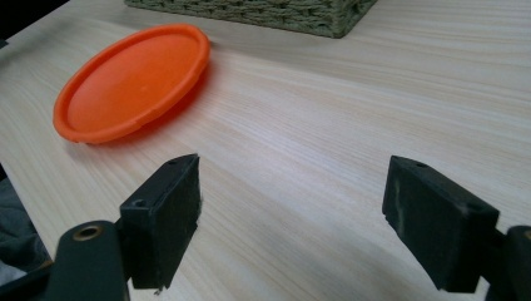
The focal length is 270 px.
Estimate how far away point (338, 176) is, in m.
0.150
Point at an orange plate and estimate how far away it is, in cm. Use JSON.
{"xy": [133, 80], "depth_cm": 26.3}
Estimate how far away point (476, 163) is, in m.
0.133
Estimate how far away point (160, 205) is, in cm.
6.6
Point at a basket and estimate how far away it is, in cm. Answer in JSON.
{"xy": [324, 18], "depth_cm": 21.5}
